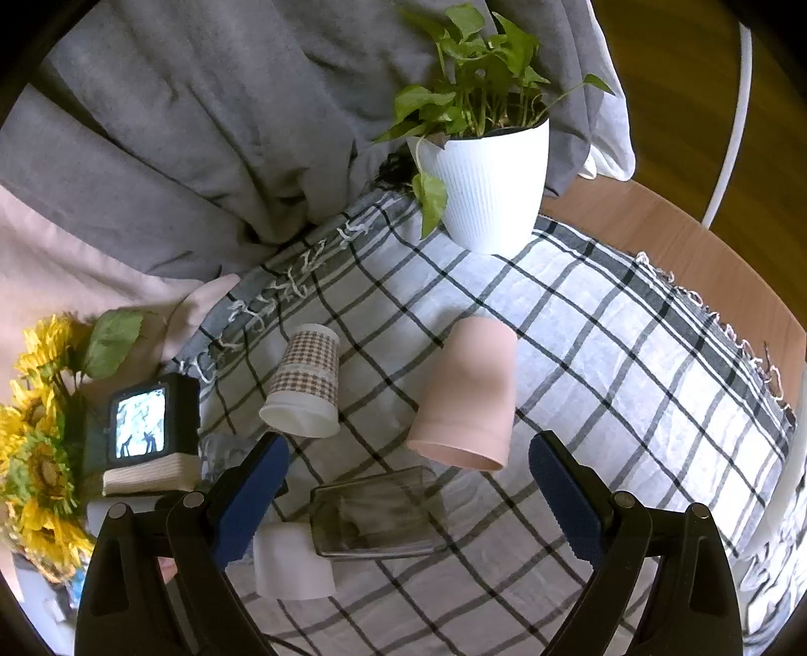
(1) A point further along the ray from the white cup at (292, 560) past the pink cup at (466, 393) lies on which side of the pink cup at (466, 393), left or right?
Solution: right
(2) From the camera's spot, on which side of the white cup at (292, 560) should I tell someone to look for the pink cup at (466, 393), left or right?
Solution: right
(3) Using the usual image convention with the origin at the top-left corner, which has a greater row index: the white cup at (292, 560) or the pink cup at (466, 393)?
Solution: the white cup
